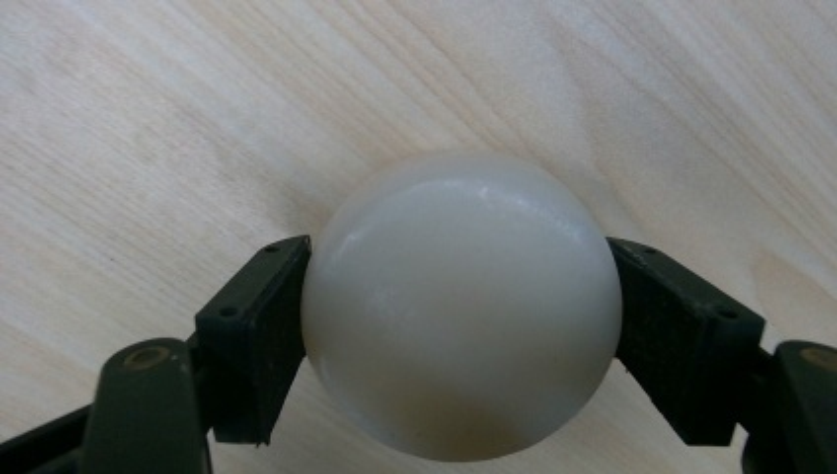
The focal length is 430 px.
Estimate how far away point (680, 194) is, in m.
0.114
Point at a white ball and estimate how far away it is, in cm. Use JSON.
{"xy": [462, 297], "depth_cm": 7.7}
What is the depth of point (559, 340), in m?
0.079
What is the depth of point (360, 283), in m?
0.078
